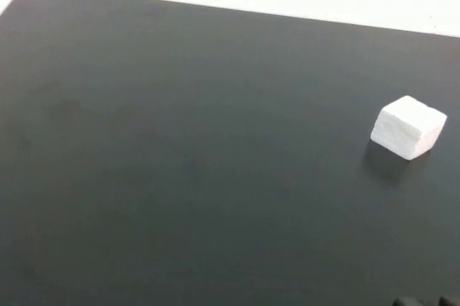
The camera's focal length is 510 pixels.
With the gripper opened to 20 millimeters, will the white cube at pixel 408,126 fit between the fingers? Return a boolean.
False

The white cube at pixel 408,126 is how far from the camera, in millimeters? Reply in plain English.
The white cube at pixel 408,126 has a depth from the camera of 359 millimeters.

